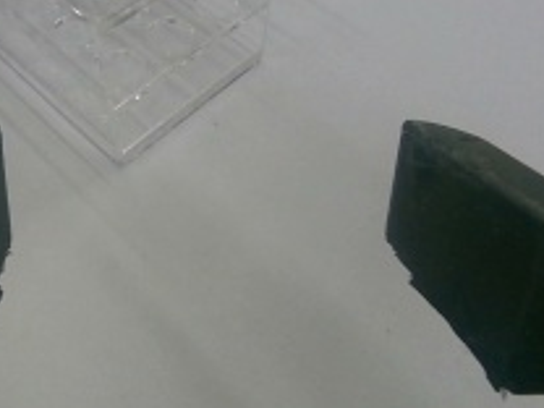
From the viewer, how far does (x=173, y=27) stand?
0.227m

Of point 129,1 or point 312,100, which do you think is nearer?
point 129,1

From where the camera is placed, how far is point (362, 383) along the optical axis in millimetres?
185

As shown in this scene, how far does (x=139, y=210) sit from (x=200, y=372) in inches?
2.38

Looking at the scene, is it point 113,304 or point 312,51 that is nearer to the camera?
point 113,304

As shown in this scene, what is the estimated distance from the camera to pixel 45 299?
181 millimetres

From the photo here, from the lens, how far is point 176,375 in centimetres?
17.7

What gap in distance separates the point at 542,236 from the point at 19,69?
0.696ft

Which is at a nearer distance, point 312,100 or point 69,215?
point 69,215

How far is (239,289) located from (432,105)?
0.113 meters

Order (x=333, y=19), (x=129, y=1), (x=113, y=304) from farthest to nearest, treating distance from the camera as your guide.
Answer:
(x=333, y=19)
(x=113, y=304)
(x=129, y=1)

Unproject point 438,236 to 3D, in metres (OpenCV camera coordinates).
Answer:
(0.025, 0.005, 0.097)

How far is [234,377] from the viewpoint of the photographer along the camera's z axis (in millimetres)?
179

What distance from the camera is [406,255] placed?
0.105 meters

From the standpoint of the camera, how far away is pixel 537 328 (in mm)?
84

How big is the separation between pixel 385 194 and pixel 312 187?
1.04 inches

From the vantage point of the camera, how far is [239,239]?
0.202 metres

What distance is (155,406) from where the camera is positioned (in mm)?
171

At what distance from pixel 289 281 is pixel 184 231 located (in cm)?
3.9

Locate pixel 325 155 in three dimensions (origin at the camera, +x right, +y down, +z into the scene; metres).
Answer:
(0.019, -0.019, 0.225)

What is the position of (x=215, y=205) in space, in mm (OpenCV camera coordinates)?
(-21, 0, 208)

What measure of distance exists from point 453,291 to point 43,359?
5.12 inches

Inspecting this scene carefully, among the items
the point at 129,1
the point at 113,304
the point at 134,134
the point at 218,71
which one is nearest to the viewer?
the point at 129,1
